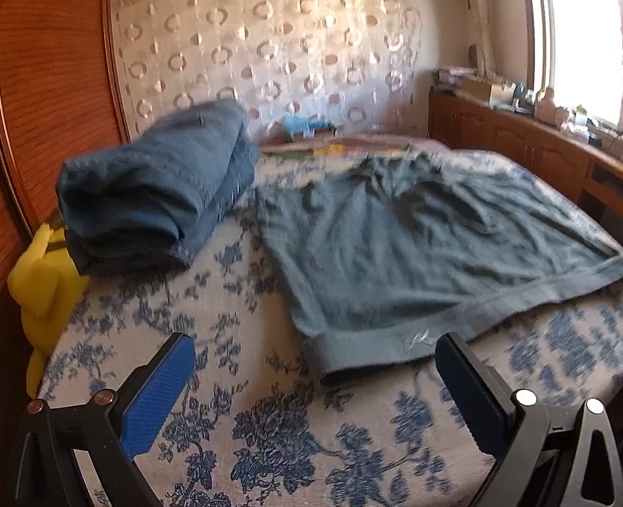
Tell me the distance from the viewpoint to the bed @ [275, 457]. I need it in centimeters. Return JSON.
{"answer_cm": 12.2}
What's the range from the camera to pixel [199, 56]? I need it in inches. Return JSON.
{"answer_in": 60.0}
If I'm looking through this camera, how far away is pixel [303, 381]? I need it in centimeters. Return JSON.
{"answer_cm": 16.0}
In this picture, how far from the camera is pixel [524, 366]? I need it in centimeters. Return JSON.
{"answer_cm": 14.5}
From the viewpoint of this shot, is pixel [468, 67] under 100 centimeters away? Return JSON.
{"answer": false}
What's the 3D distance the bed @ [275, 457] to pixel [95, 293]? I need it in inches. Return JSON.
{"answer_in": 9.1}
